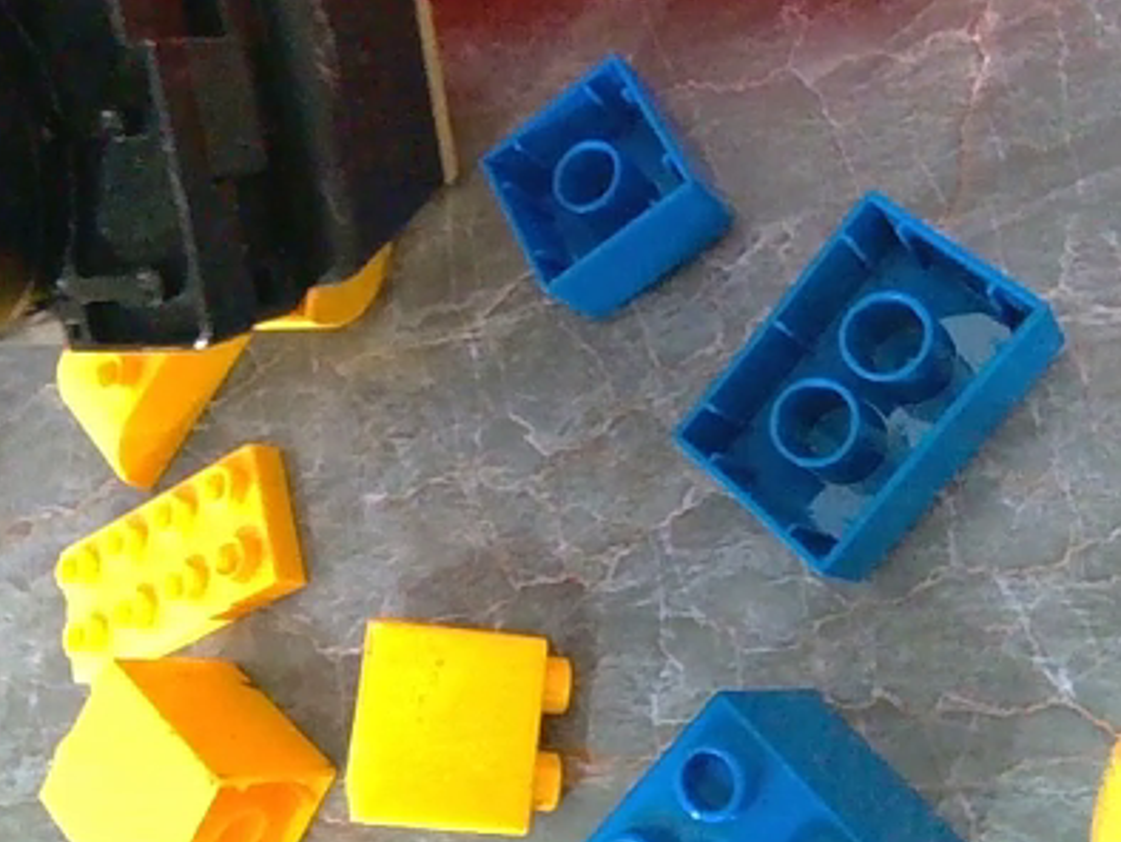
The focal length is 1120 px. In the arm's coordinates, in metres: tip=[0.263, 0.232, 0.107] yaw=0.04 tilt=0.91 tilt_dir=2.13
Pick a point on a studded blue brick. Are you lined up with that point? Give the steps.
Studded blue brick: at (772, 840)
Where the gripper would land, going straight down: (776, 763)
Error right in the picture ≈ -0.001 m
Error up in the picture ≈ -0.009 m
Picture right, in the arm's axes = (cos(yaw), sin(yaw)) = (cos(0.04), sin(0.04)) = (0.999, 0.040)
Picture up, in the arm's axes = (-sin(yaw), cos(yaw)) = (-0.040, 0.999)
Move = error right × picture right + error up × picture up = -0.001 × (0.999, 0.040) + (-0.009) × (-0.040, 0.999) = (-0.001, -0.009) m
Target = tip + move = (0.263, 0.232) + (-0.001, -0.009) = (0.262, 0.223) m
Distance to move = √((-0.001)² + (-0.009)²) = 0.009 m
Lined up (within 0.02 m)? 0.009 < 0.02, so yes
